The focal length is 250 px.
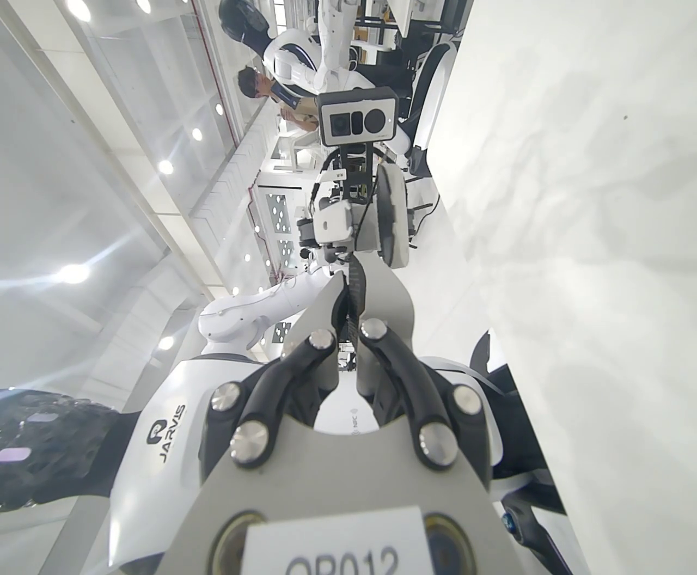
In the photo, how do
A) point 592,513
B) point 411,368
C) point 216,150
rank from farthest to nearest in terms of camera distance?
point 216,150
point 592,513
point 411,368

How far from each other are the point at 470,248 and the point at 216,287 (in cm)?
443.8

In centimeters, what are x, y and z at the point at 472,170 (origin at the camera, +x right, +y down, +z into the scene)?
(14.5, -13.4, 32.6)

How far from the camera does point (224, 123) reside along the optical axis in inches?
162.29

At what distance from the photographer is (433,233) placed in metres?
2.229

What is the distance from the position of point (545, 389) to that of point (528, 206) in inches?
6.45

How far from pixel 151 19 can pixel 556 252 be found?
459.0 cm

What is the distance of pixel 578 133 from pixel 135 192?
155.18 inches

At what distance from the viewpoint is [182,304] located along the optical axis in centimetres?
369.1

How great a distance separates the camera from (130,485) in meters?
0.337

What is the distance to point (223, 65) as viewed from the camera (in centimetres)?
376.6

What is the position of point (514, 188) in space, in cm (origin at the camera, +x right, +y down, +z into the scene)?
(15.2, -8.2, 24.6)

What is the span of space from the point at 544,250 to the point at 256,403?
0.242 m

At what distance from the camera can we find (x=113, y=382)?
2661mm

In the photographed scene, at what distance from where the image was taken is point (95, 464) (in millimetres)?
379

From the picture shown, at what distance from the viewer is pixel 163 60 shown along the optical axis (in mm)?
2933

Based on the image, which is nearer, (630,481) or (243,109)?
(630,481)

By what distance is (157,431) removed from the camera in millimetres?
357

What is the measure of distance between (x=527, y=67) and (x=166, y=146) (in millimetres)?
4158

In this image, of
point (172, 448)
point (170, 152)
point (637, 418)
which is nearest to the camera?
point (637, 418)

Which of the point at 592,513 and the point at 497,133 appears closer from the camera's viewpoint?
the point at 592,513

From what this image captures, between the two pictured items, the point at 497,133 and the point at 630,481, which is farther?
the point at 497,133

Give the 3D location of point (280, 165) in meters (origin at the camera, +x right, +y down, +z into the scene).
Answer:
(-1.650, -2.029, 4.705)
